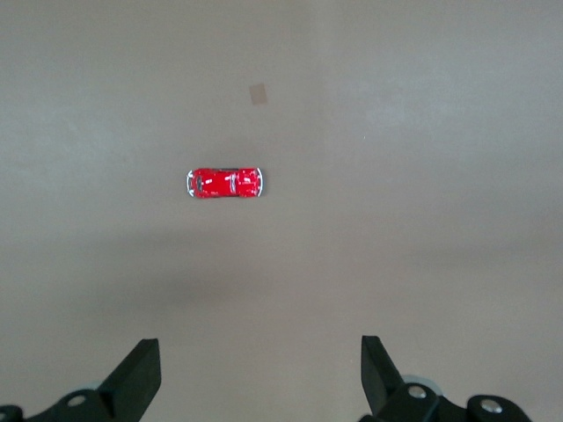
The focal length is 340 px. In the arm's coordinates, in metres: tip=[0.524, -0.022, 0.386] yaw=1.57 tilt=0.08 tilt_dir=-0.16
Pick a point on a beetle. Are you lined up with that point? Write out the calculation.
Beetle: at (224, 183)
Where the gripper would land: (280, 212)
Error right in the image: about -0.083 m
Error up in the image: about 0.051 m
Image right, in the arm's axes = (cos(yaw), sin(yaw)) = (cos(1.57), sin(1.57)) = (0.001, 1.000)
Image up, in the arm's axes = (-sin(yaw), cos(yaw)) = (-1.000, 0.001)
Move = error right * image right + error up * image up = -0.083 * (0.001, 1.000) + 0.051 * (-1.000, 0.001) = (-0.051, -0.083) m
New position = tip + move = (0.524, -0.022) + (-0.051, -0.083) = (0.473, -0.105) m
Distance to move = sqrt((-0.051)^2 + (-0.083)^2) = 0.097 m
Lined up (within 0.02 m)? 0.097 >= 0.02, so no
